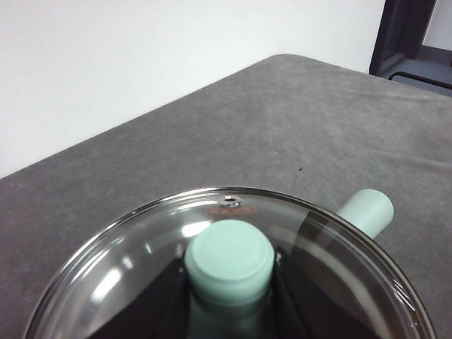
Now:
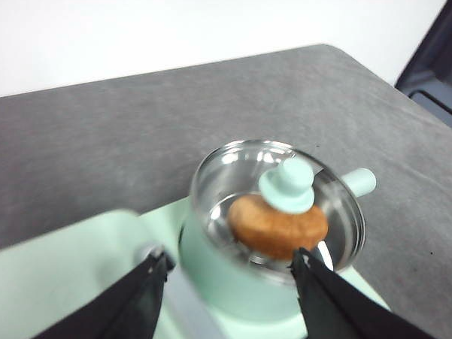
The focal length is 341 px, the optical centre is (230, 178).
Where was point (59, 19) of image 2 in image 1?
out of view
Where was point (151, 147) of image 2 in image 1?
[76, 244]
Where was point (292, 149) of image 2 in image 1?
[242, 200]
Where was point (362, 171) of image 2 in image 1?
[368, 193]
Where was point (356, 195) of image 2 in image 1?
[371, 236]
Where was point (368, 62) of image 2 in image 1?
[331, 60]
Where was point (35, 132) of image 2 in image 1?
out of view
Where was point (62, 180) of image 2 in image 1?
out of view
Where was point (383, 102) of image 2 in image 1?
[363, 93]
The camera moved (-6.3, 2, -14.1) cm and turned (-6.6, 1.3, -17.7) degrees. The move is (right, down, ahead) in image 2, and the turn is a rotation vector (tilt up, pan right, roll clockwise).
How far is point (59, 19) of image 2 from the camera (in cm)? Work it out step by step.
In image 1: out of view, so can't triangulate
Depth ≈ 48.2 cm
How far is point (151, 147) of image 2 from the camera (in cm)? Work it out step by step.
In image 1: (76, 244)
Lens distortion: small
With the camera's turn undone = (76, 244) rotated by (6.6, -1.3, 17.7) degrees = (61, 154)
Parallax in x = 61 - 151 = -90 px
Pixels from centre = 61 - 230 = -169 px
Depth = (focal length × move right - pixels from centre × move ahead) / parallax = (341 × (-6.3) - (-169) × (-14.1)) / (-90) = (-2148.3 - 2382.9) / (-90) = -4531.2 / (-90) = 50.3 cm
